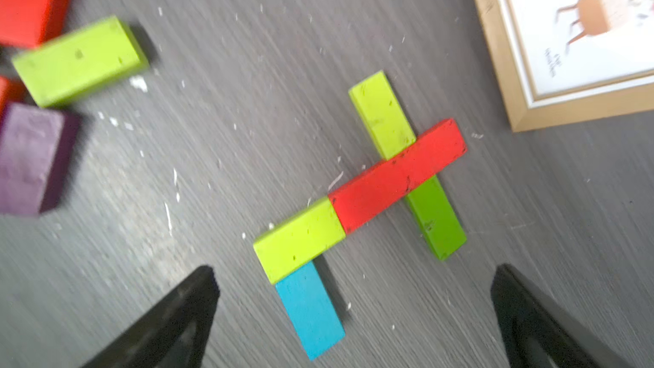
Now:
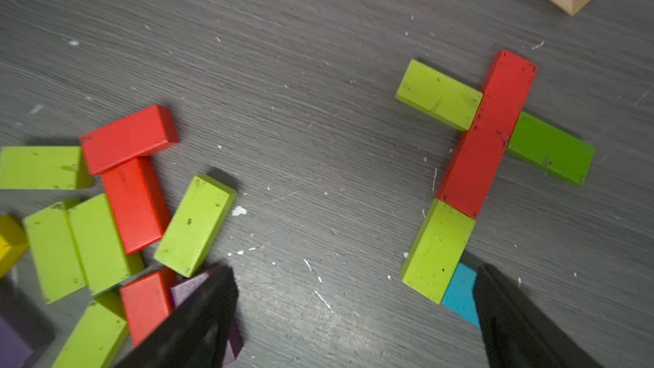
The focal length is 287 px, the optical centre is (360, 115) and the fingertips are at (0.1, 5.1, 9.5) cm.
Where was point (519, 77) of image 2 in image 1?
[449, 148]
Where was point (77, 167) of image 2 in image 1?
out of view
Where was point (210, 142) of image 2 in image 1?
out of view
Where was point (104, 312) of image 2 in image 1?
out of view
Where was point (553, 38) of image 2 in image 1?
[490, 138]
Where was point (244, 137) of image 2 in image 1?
[191, 21]
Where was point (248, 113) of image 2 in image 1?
[209, 4]
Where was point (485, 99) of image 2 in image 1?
[415, 145]
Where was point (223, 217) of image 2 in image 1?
[118, 77]
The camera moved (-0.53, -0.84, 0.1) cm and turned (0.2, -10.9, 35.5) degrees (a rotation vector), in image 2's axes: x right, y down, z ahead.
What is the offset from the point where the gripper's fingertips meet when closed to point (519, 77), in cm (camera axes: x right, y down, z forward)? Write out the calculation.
In image 1: (449, 148)
Lens distortion: small
With the camera's turn undone = (449, 148) rotated by (-0.2, 10.9, -35.5) degrees = (513, 72)
Disparity in x = 513 - 519 = -6 px, too small to triangulate
Depth by eye ≈ 21.9 cm
Right of the camera ≈ 12.2 cm
Down from the camera ≈ -2.7 cm
Offset = (right, down, depth) - fingertips = (12.2, -2.7, 21.9) - (0.1, 5.1, 9.5) = (12.1, -7.8, 12.4) cm
Between the fingers? no
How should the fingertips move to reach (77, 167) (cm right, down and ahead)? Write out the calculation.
In image 1: out of view, so can't triangulate
Depth by eye ≈ 21.6 cm
Right of the camera ≈ -21.3 cm
Down from the camera ≈ 3.7 cm
Offset = (right, down, depth) - fingertips = (-21.3, 3.7, 21.6) - (0.1, 5.1, 9.5) = (-21.4, -1.4, 12.1) cm
Between the fingers? no
